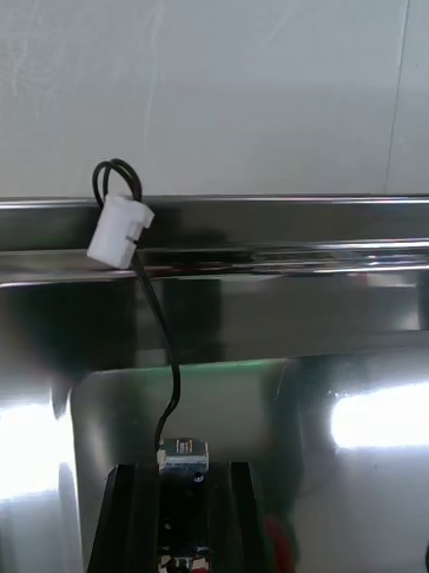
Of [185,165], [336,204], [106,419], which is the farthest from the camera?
[106,419]

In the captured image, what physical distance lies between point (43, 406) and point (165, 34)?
11.6 cm

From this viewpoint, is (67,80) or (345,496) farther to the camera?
(345,496)

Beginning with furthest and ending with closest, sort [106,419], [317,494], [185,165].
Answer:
[317,494] → [106,419] → [185,165]

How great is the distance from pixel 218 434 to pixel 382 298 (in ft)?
0.238

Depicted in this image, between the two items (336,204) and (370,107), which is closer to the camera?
(336,204)

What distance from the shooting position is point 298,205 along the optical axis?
0.359 ft

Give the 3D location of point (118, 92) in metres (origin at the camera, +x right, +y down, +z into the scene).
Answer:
(-0.026, -0.053, 0.121)

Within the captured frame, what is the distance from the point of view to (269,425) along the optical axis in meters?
0.167

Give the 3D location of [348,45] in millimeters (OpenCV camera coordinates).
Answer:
(38, -69, 130)

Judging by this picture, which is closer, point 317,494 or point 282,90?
point 282,90

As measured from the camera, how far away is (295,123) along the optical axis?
134mm

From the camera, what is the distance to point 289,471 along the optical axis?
175 mm

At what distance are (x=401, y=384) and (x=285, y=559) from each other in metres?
0.084

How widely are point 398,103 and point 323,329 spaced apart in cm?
7.5

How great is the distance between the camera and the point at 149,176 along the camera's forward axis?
13.0 cm

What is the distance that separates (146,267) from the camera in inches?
5.39

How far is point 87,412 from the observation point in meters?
0.150

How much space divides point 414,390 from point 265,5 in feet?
0.457

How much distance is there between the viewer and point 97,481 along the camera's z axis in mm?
160

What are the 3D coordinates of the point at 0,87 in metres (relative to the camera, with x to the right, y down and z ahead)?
(-0.056, -0.052, 0.115)

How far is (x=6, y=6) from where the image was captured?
0.109m
